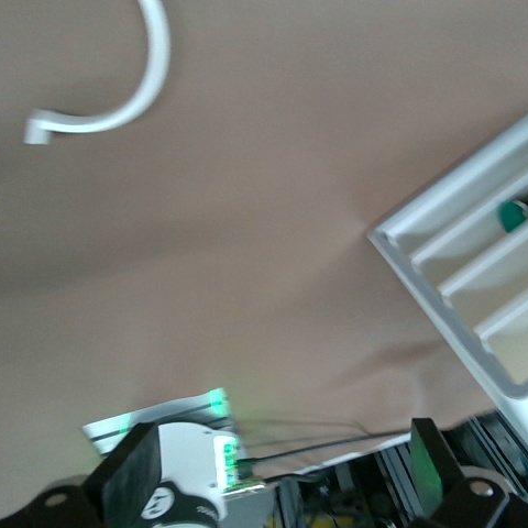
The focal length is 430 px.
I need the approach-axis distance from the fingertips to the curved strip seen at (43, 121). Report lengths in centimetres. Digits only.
22

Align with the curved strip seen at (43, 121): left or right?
left

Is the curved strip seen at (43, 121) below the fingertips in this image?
no

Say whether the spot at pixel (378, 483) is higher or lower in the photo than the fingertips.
lower

